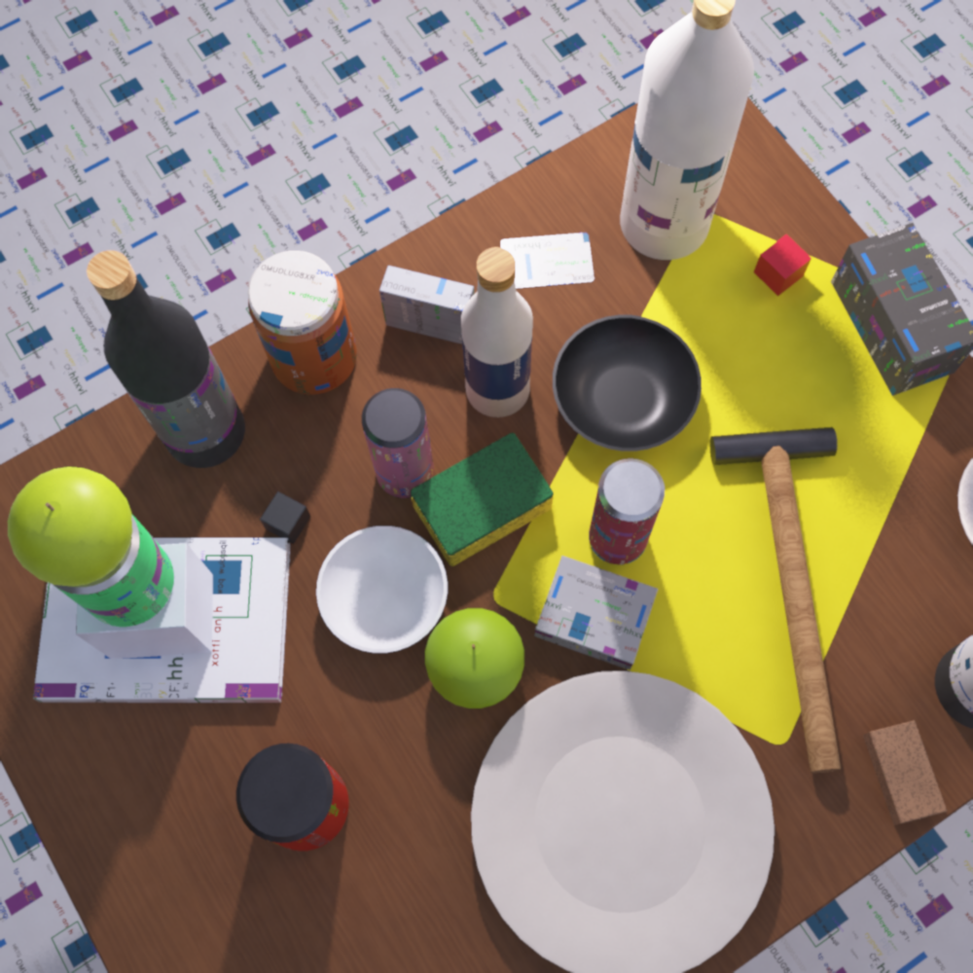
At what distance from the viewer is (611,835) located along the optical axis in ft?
3.40

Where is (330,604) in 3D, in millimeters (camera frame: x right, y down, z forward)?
(-136, 103, 1091)

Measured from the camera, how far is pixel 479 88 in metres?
2.25

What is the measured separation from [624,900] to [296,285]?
57.7 cm

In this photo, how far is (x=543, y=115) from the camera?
2225mm

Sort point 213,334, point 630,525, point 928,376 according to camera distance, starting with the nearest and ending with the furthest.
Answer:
point 630,525, point 928,376, point 213,334

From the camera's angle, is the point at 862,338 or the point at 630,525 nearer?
the point at 630,525

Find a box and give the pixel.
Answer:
(595, 612)

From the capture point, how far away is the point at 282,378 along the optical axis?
1.16 meters

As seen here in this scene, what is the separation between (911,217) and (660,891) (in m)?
1.49

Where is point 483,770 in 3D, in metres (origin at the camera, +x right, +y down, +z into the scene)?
(-0.003, 0.234, 1.037)

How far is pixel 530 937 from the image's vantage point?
994mm

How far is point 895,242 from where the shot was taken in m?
1.14

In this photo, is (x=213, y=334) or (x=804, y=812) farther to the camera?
(x=213, y=334)

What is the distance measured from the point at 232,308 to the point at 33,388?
1.143 ft

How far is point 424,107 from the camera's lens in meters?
2.23

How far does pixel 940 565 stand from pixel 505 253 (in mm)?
486

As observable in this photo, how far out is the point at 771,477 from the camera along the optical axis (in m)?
1.12
